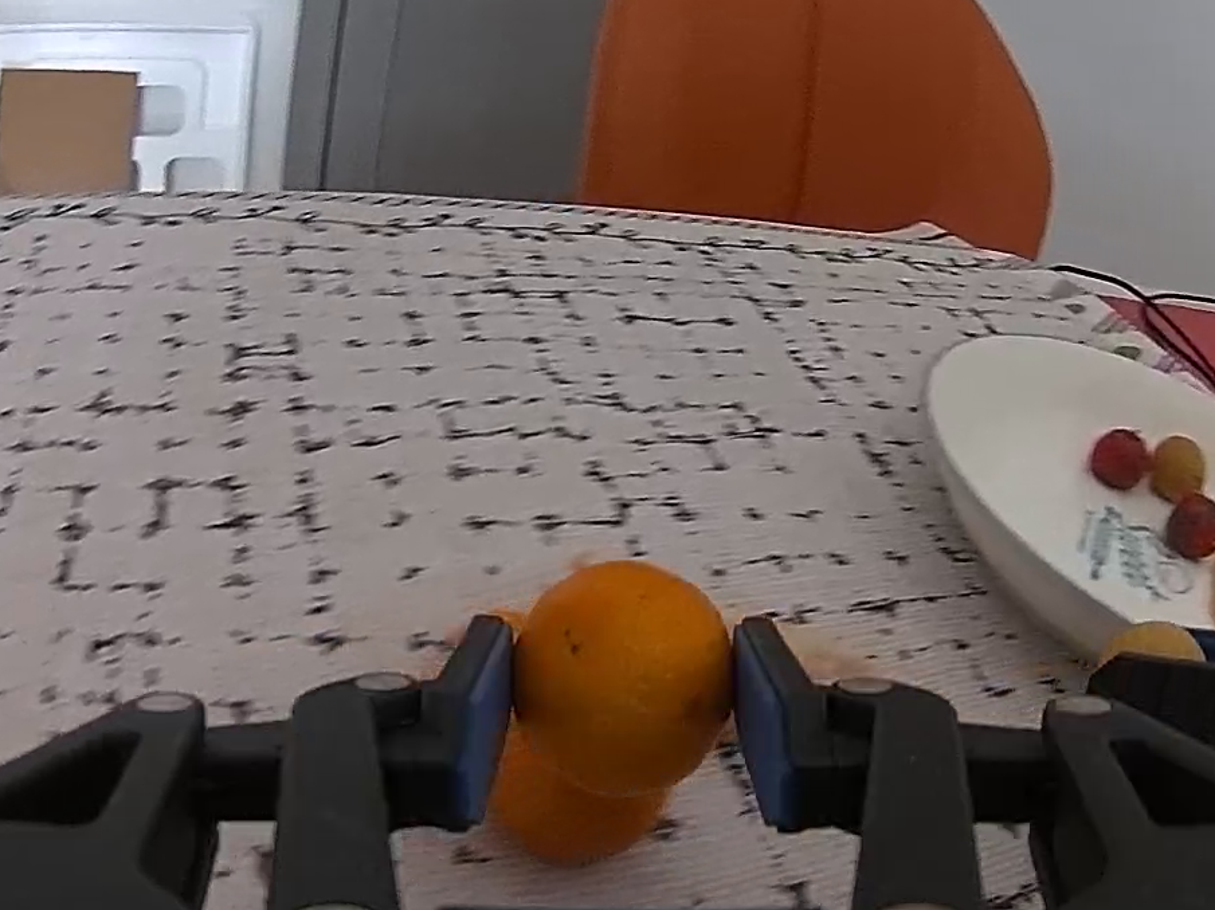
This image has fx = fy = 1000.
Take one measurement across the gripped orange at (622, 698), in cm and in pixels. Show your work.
True size ≈ 3.6 cm
Opposite edges: (622, 561), (622, 796)
Size in the image = 796 - 561 = 235 px
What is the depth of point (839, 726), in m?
0.11
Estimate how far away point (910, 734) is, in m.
0.09
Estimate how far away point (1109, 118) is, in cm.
112.0
